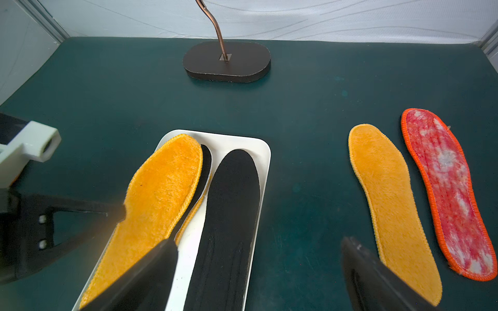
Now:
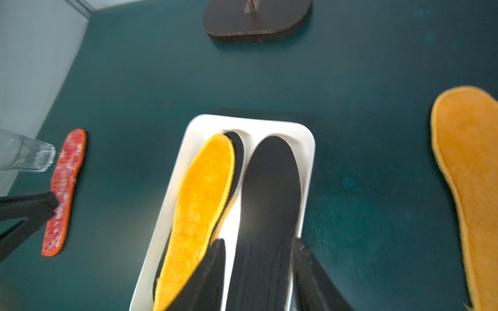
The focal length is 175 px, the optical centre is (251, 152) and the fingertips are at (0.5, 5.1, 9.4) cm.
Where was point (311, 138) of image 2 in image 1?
[268, 151]
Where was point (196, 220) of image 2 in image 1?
[152, 220]
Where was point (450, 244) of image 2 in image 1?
[366, 226]
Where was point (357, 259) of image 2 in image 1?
[304, 248]
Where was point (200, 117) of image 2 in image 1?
[173, 131]
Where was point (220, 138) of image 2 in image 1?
[188, 139]
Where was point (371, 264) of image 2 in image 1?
[315, 251]
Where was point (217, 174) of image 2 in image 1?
[183, 174]
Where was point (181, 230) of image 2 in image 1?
[130, 230]
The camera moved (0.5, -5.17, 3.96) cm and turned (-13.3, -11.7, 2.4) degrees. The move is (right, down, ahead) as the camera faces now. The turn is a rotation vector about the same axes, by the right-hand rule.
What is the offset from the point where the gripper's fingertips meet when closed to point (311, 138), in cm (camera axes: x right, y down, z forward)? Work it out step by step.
Same point in image 1: (268, 151)
Lens distortion: small
Without the rotation = (268, 151) rotated by (13.3, 11.7, -2.4) degrees = (306, 107)
Parallax in y = 107 - 138 = -31 px
Pixels from centre = 107 - 152 = -45 px
Depth = (focal length * move down - pixels from centre * move ahead) / parallax = (175 * (-5.17) - (-45) * 3.96) / (-31) = (-904.75 - (-178.2)) / (-31) = -726.55 / (-31) = 23.4 cm
Right of the camera = (x - centre x) * depth / focal length = (311 - 251) * 23.4 / 175 = 8.0 cm
Down from the camera = (y - centre y) * depth / focal length = (138 - 152) * 23.4 / 175 = -1.9 cm
From the fingertips = (right, down, depth) - fingertips = (8.0, -1.9, 23.4) - (0.5, 5.1, 9.4) = (7.5, -7.0, 14.0) cm
Would closing now pinch that exact spot? no
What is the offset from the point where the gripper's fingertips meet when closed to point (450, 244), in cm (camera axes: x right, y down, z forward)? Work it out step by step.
Same point in image 1: (366, 226)
Lens distortion: small
Without the rotation = (366, 226) rotated by (13.3, 11.7, -2.4) degrees = (417, 184)
Parallax in y = 184 - 244 = -60 px
Pixels from centre = 184 - 152 = 32 px
Depth = (focal length * move down - pixels from centre * move ahead) / parallax = (175 * (-5.17) - 32 * 3.96) / (-60) = (-904.75 - 126.72) / (-60) = -1031.47 / (-60) = 17.2 cm
Right of the camera ≈ 19.6 cm
Down from the camera ≈ 8.5 cm
From the fingertips = (right, down, depth) - fingertips = (19.6, 8.5, 17.2) - (0.5, 5.1, 9.4) = (19.1, 3.4, 7.8) cm
Would closing now pinch that exact spot? no
